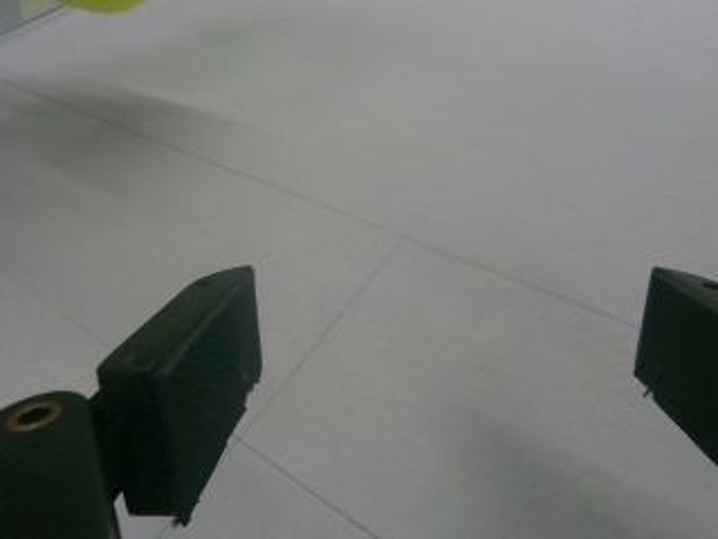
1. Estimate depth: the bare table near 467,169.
roughly 21.2 cm
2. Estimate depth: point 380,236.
roughly 19.4 cm
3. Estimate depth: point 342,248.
roughly 19.4 cm
